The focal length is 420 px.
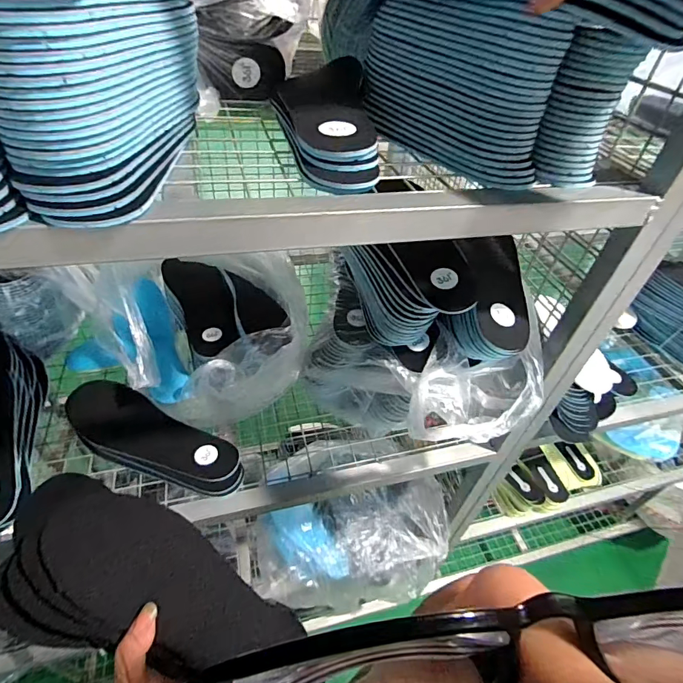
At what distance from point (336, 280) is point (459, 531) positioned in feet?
1.745

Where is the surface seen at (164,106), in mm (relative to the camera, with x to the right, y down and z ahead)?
(-117, -155, 277)

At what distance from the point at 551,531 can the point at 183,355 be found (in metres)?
1.236

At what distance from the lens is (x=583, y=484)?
0.936m

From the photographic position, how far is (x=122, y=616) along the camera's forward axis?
0.298m

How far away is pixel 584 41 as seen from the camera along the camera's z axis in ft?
0.922

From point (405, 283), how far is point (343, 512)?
50.9 centimetres

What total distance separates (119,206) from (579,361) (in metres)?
0.483

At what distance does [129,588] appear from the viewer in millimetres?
306

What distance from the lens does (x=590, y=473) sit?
3.102 feet

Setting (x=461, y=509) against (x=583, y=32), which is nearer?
(x=583, y=32)

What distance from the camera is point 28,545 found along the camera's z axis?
321mm

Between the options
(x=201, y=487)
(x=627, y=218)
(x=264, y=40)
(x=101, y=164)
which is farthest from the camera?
(x=201, y=487)

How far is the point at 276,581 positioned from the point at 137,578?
0.485 metres

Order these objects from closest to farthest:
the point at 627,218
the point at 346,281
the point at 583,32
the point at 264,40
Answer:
the point at 583,32 < the point at 627,218 < the point at 264,40 < the point at 346,281

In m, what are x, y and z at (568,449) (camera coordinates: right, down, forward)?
(0.526, 0.251, 0.972)

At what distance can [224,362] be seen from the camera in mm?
531

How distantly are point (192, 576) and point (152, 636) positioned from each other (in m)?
0.042

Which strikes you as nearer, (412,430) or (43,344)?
(412,430)

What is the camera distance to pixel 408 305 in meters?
0.427

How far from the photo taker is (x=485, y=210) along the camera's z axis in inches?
11.44

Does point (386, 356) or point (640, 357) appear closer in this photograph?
point (386, 356)

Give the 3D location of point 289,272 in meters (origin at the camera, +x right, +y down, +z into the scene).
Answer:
(-0.067, -0.088, 0.539)
